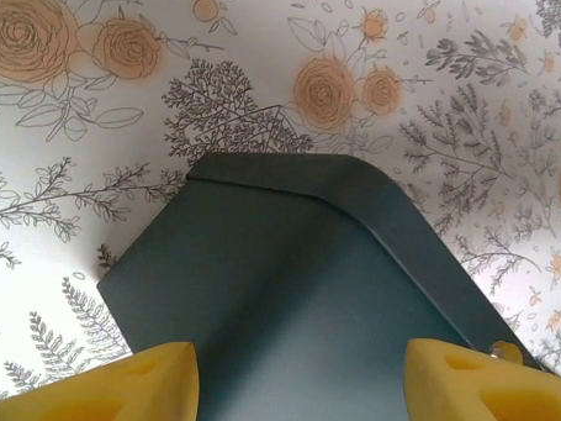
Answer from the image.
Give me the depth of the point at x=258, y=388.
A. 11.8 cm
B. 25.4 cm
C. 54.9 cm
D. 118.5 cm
A
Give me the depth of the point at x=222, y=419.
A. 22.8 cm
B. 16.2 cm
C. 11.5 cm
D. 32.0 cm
C
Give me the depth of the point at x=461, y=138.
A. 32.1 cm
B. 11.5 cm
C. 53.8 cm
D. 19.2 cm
A
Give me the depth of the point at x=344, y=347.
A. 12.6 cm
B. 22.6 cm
A
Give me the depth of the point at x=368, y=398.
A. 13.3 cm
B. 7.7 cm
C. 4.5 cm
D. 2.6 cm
A
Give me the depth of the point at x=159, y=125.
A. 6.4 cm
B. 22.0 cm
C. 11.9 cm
B
